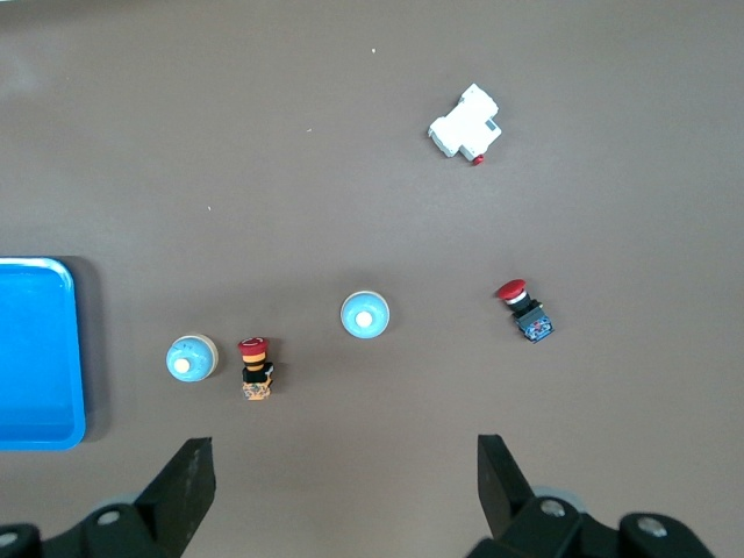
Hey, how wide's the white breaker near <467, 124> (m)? 0.084 meters, roughly.
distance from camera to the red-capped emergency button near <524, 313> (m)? 0.576 meters or so.
